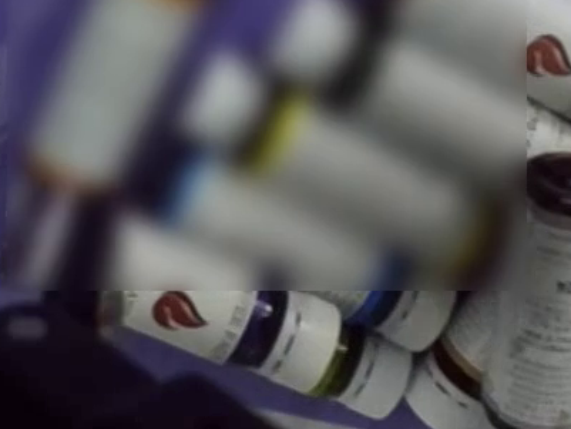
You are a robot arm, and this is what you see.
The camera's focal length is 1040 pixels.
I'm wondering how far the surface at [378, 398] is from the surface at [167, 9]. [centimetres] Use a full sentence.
The actual distance between the surface at [167, 9] and the surface at [378, 398] is close to 11.3 cm.

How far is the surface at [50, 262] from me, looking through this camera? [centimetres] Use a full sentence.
The range from the camera to the surface at [50, 262] is 22.6 cm.

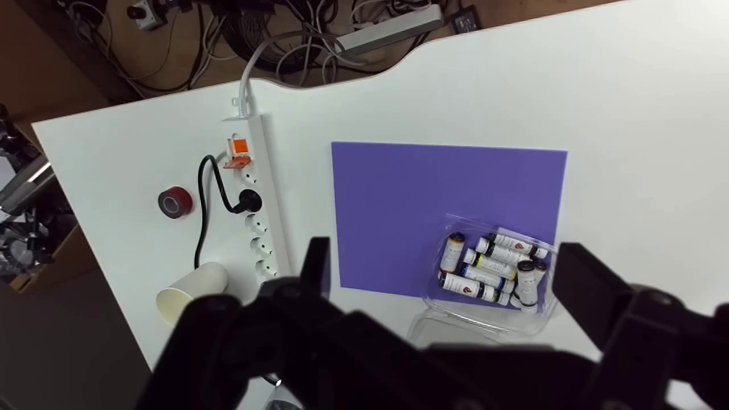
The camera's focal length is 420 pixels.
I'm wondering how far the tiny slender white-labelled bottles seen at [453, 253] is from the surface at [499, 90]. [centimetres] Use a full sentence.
The actual distance between the surface at [499, 90] and the tiny slender white-labelled bottles seen at [453, 253] is close to 23.6 cm.

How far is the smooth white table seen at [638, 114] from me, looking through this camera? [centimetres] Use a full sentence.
The range from the camera to the smooth white table seen at [638, 114] is 50.7 cm.

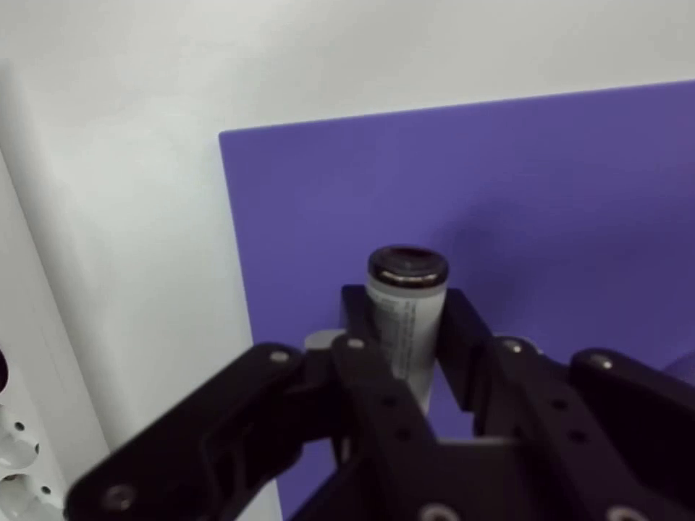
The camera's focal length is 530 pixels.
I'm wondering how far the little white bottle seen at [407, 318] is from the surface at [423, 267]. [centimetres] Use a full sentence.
The actual distance between the surface at [423, 267] and the little white bottle seen at [407, 318] is close to 1.5 cm.

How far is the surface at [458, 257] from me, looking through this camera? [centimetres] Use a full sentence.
The range from the camera to the surface at [458, 257] is 23.9 cm.

